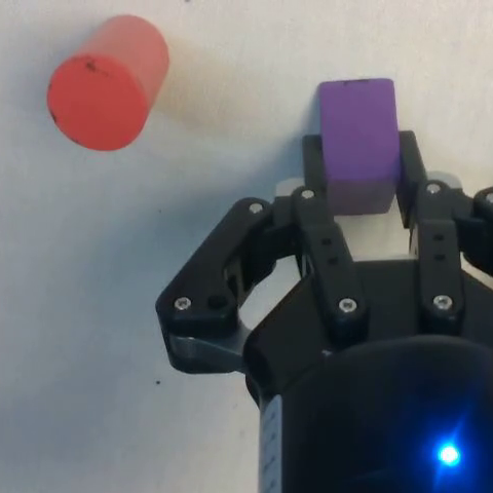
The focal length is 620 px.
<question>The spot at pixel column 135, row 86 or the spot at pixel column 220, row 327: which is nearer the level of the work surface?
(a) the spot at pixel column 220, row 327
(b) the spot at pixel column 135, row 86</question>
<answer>b</answer>
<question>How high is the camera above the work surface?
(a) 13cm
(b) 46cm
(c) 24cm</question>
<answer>c</answer>
